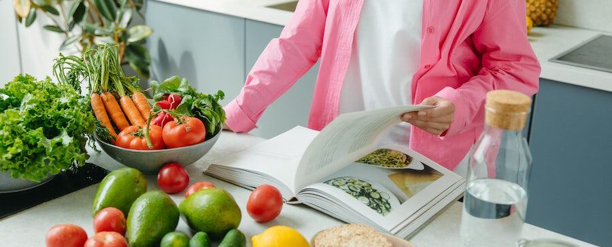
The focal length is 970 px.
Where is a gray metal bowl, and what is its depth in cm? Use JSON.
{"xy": [158, 155], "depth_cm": 164.3}
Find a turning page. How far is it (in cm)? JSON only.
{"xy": [345, 142], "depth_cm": 163.0}
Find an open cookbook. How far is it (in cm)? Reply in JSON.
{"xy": [348, 172], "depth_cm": 165.3}
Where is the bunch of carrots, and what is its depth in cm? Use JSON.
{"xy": [106, 87], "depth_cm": 176.0}
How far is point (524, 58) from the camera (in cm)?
185.4
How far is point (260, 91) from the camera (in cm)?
198.7
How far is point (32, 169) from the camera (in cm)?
154.4
